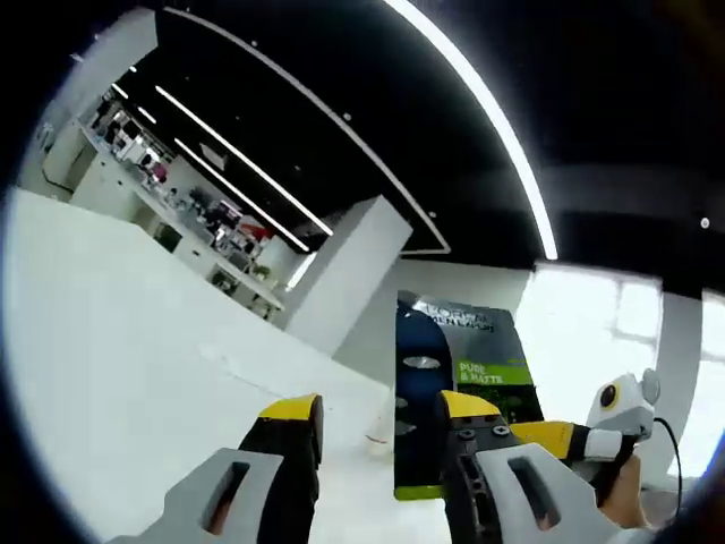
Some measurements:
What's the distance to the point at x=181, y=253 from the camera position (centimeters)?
roughly 155 centimeters
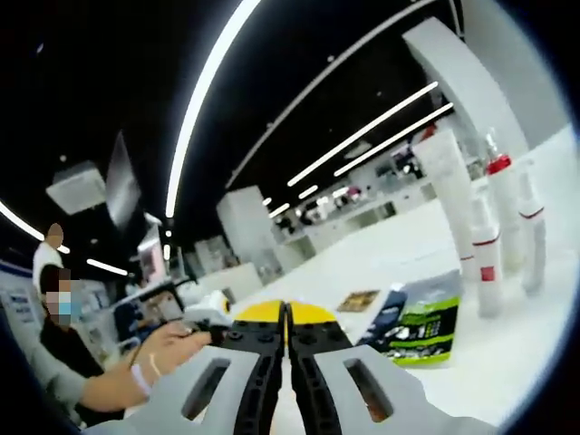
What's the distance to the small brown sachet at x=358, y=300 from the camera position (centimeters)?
roughly 32 centimeters
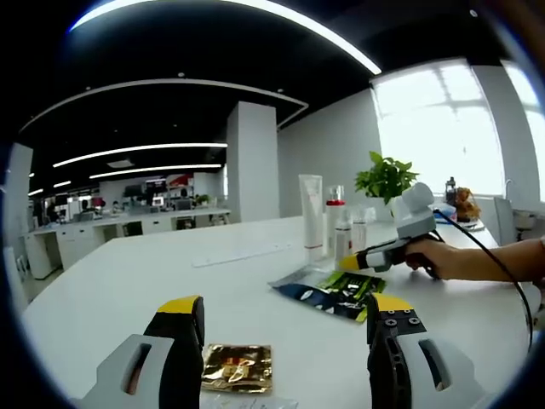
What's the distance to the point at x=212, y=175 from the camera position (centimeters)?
roughly 461 centimeters
